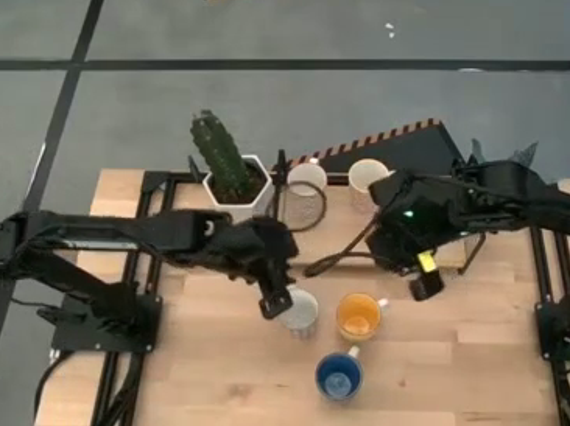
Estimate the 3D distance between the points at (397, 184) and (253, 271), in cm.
30.6
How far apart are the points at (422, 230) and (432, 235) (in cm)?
1.5
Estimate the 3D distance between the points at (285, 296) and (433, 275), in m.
0.237
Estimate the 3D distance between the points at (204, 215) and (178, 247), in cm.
7.1
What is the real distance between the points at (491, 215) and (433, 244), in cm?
11.1
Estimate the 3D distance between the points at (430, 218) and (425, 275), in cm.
12.8
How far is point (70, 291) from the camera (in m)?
0.815
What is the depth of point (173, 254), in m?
0.678
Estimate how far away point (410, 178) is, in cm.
57.7
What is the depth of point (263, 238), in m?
0.696
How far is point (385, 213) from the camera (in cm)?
70.4
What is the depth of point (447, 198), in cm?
58.1
